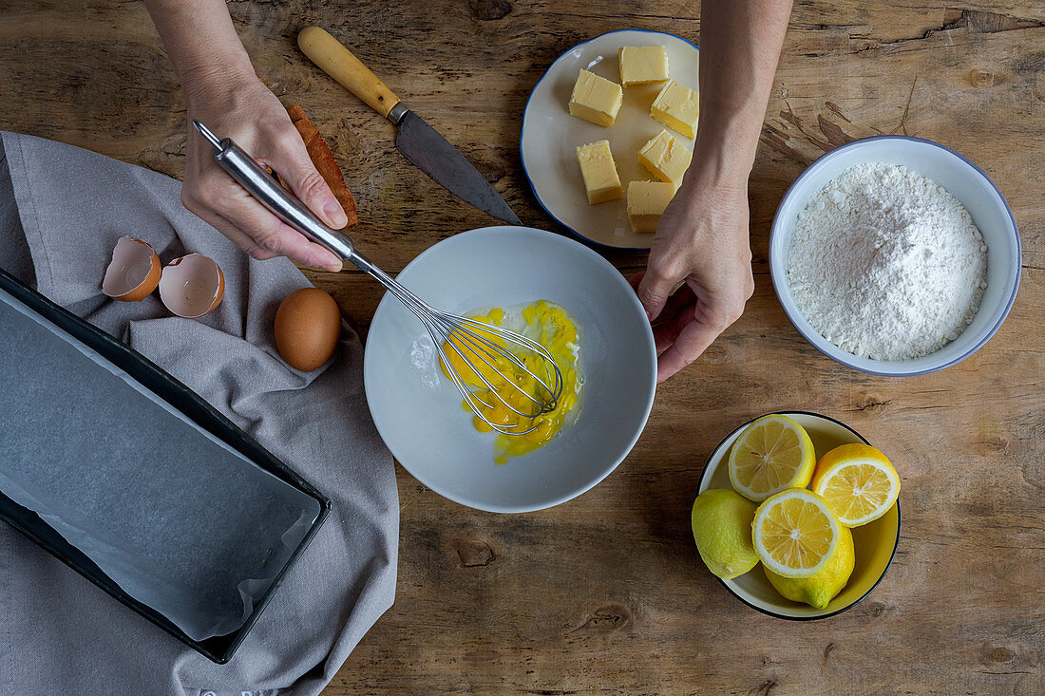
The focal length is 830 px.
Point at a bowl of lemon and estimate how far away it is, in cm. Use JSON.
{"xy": [798, 515], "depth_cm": 48.7}
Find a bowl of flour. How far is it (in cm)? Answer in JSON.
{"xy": [895, 255], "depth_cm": 51.2}
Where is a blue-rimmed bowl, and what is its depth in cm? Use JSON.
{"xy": [959, 188], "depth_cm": 53.8}
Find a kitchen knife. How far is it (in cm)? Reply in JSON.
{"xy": [407, 122], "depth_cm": 56.4}
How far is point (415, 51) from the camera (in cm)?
58.2
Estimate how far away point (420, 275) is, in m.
0.541
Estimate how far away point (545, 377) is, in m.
0.548
